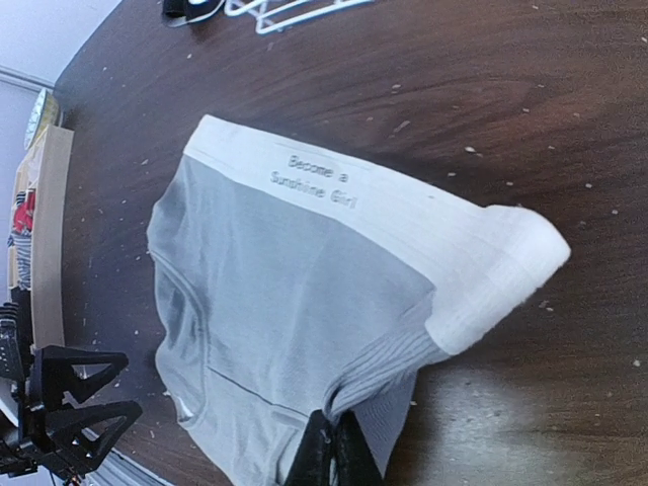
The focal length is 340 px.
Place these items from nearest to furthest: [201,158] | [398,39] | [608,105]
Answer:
[608,105], [398,39], [201,158]

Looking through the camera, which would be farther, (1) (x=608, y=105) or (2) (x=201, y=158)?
(2) (x=201, y=158)

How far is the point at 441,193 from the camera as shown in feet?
0.523

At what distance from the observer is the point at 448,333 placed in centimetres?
10.6

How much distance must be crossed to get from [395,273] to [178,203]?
177 mm

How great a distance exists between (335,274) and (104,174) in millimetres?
327

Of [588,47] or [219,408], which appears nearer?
[588,47]

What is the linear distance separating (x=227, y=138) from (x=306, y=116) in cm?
6.4

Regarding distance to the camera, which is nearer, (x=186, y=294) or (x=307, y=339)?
(x=307, y=339)

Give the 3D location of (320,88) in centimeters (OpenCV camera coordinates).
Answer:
(-0.5, -9.6, 20.2)

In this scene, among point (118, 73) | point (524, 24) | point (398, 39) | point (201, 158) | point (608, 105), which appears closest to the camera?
point (608, 105)

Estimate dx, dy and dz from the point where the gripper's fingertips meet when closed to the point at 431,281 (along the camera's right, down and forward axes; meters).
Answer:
(0.047, -0.035, 0.065)

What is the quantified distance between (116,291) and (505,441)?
352 mm

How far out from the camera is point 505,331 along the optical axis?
14.1 centimetres

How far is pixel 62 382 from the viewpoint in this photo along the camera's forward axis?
23.4 centimetres

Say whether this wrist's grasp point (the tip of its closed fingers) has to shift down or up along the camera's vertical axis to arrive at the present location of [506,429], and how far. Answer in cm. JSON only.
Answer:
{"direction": "down", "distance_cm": 3.7}

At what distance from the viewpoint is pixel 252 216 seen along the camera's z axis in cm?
21.1

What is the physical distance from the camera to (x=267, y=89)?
224mm

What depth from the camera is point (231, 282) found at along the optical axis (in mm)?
219

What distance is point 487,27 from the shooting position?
153 millimetres

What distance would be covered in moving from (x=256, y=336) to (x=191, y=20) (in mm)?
296

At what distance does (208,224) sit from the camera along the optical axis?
9.14 inches

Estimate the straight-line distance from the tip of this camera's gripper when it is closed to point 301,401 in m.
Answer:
0.105

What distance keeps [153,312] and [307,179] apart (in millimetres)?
186

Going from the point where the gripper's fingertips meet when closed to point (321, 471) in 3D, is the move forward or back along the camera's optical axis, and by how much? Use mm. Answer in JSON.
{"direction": "back", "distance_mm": 30}

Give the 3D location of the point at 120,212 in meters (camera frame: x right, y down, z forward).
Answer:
(-0.215, -0.030, 0.311)

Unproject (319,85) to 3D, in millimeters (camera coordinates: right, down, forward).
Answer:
(-6, -98, 203)
